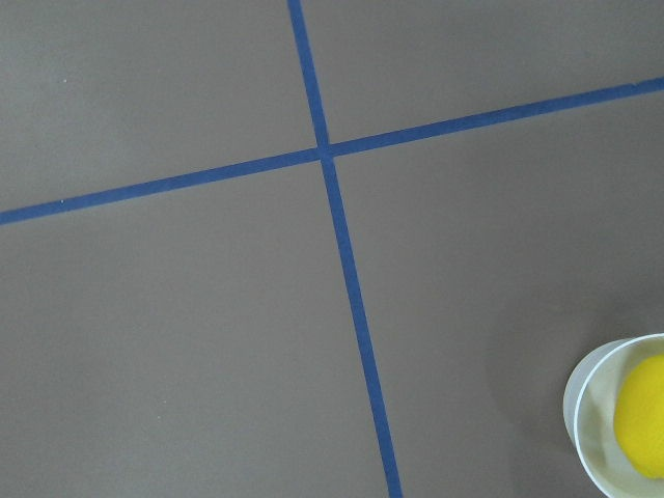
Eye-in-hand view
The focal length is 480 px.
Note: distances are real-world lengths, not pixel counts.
As the crow flies, the point at [498, 22] to the point at [476, 35] is 19 mm.
The distance of the point at [349, 353] from the point at [113, 92] is about 268 mm.
The range from the camera to the point at [155, 222] is 368 mm.
The point at [510, 77] appears at a camera distance of 359 mm.
The photo places the point at [349, 353] at a depth of 361 mm.
The distance between the camera and the point at [113, 92] comes out to 371 mm.
From the look of it, the point at [476, 35] is 360 mm from the camera.
